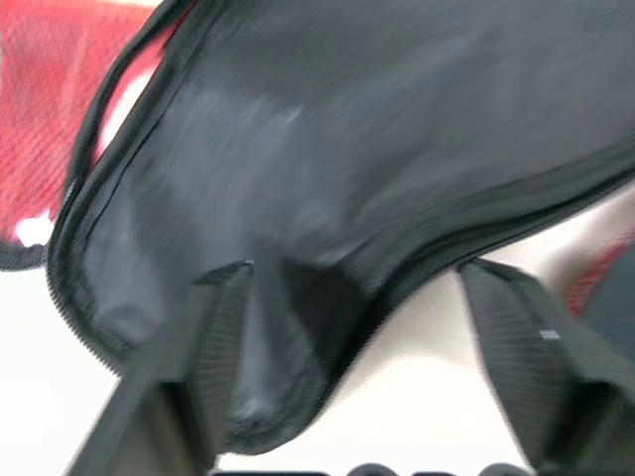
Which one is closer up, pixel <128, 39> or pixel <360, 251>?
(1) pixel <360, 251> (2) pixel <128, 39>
1
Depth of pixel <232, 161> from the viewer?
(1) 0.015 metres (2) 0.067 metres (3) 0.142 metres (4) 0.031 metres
3
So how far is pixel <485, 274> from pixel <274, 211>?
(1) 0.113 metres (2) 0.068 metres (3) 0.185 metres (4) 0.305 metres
2
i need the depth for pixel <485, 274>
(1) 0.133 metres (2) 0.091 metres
2
